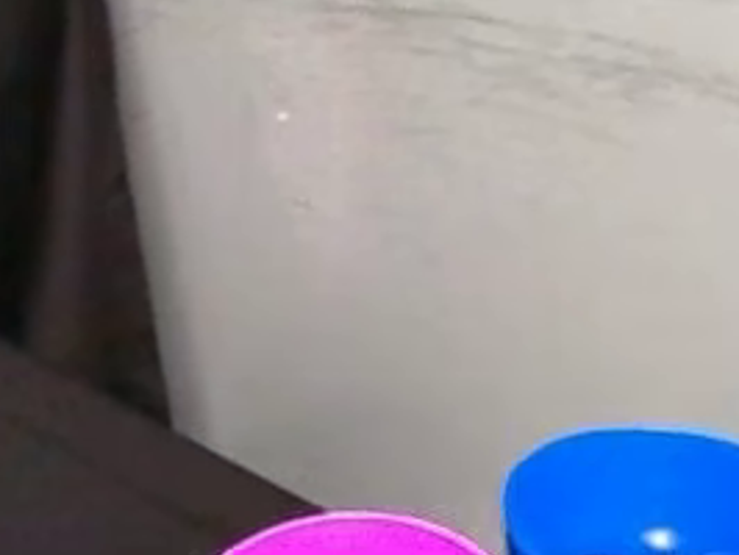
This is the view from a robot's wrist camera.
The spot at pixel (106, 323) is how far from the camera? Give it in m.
Around 0.964 m.
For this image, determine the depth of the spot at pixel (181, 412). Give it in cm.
It's 108.7 cm away.
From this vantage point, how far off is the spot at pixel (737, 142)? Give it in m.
It's 0.608 m away.
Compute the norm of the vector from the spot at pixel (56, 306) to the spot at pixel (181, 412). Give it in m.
About 0.202 m apart.
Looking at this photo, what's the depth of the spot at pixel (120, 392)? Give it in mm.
That's 987 mm.
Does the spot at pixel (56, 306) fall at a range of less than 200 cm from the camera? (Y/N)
Y.
